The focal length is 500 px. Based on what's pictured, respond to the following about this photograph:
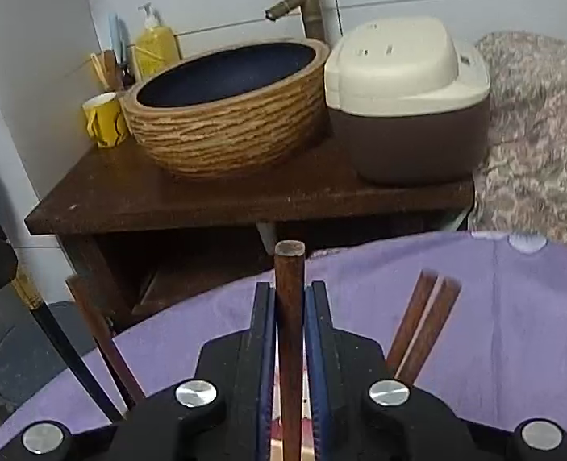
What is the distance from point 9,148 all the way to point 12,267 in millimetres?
799

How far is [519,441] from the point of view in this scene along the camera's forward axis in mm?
69

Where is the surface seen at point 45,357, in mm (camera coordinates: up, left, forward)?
(-264, 471, 888)

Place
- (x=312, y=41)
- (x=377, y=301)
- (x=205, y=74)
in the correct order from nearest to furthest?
(x=377, y=301) < (x=312, y=41) < (x=205, y=74)

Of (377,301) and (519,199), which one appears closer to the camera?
(377,301)

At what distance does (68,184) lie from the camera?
36.81 inches

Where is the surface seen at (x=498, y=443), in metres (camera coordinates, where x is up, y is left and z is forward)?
(-0.039, -0.037, 0.076)

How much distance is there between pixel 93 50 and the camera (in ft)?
3.53

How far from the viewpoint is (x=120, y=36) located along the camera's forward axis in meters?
1.06

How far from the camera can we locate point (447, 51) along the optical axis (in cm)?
59.7

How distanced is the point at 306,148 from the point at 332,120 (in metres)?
0.16

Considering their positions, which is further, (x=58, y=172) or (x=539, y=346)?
(x=58, y=172)

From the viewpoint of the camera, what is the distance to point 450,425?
7.5cm

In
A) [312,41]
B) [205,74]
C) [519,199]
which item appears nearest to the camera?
[519,199]

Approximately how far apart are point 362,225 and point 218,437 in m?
0.74

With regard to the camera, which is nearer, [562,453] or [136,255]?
[562,453]

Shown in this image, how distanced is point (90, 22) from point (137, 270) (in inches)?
23.76

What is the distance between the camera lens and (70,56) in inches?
38.99

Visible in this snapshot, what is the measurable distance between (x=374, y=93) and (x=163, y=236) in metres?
0.72

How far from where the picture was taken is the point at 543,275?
45.7 cm

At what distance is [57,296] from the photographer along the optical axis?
105.6 cm

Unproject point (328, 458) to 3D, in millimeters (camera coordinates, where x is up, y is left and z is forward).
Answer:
(-37, -7, 74)

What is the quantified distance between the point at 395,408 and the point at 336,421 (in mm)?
10
